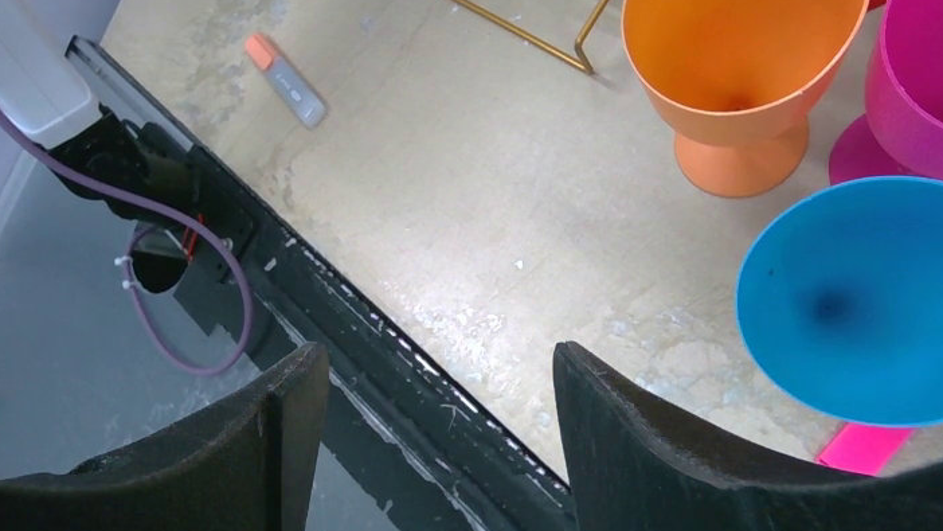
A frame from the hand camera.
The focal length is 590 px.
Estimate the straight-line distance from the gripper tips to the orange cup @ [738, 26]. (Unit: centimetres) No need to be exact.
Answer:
23
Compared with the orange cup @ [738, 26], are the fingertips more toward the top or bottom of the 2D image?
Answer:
bottom
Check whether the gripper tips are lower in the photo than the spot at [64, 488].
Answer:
no
